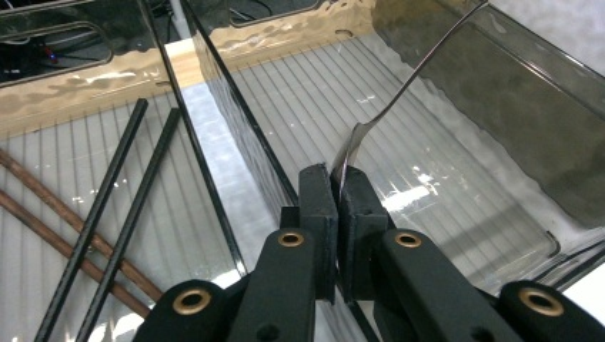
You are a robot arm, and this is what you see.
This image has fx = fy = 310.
The extra depth of pixel (40, 54) over the metal spoon near (398, 91) is 89.9 cm.
Pixel (338, 59) sits 28.0 cm from the camera.
Pixel (80, 17) appears at a camera distance of 19.7 cm.
Measured from the camera, pixel (410, 137) is 23.2 cm away.
The camera depth at pixel (26, 261) is 17.3 cm.
Measured from the camera, pixel (415, 200) is 20.4 cm away.
The distance from the camera to pixel (151, 36) is 22.0 cm.
